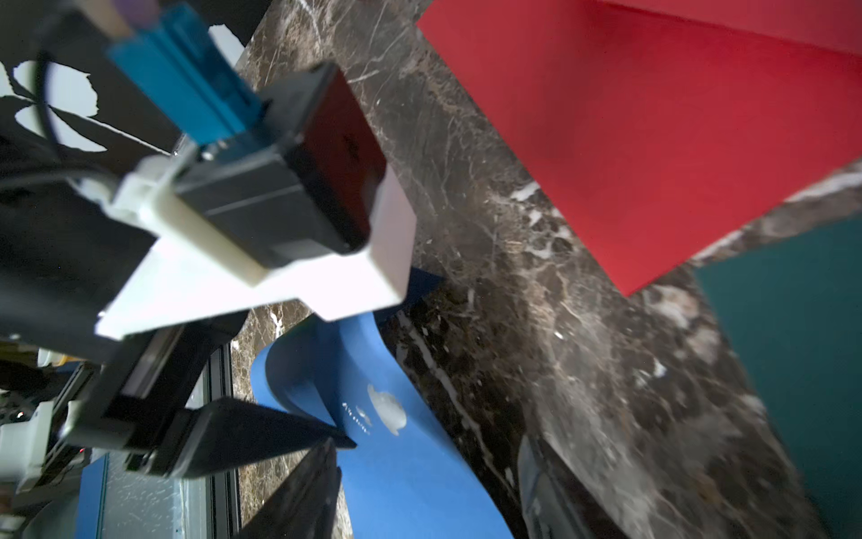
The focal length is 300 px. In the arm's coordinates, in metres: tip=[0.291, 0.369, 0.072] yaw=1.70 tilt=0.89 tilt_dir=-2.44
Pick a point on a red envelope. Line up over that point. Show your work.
Red envelope: pixel (669, 122)
Where the gripper would land: (496, 420)
Offset right in the picture: about 0.080 m
Offset up in the picture: about 0.112 m
Picture right, in the arm's axes = (cos(yaw), sin(yaw)) = (cos(1.70), sin(1.70)) = (-0.129, 0.992)
Picture up, in the arm's axes = (-sin(yaw), cos(yaw)) = (-0.992, -0.129)
Move = offset right * picture right + offset up * picture up = 0.080 * (-0.129, 0.992) + 0.112 * (-0.992, -0.129) = (-0.121, 0.065) m
Target = tip + move = (0.291, 0.369) + (-0.121, 0.065) = (0.170, 0.434) m
Distance to move = sqrt((-0.121)^2 + 0.065^2) = 0.137 m
Already lined up (within 0.02 m)? 0.137 >= 0.02, so no
